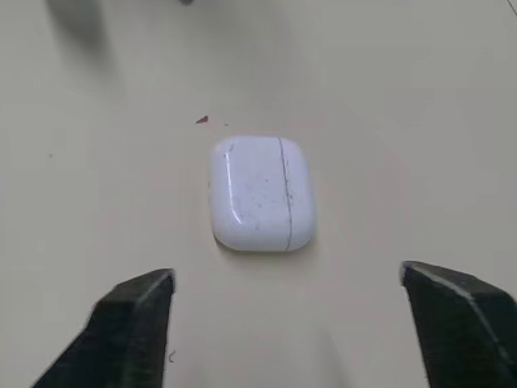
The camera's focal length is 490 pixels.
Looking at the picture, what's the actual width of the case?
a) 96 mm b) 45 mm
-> b)
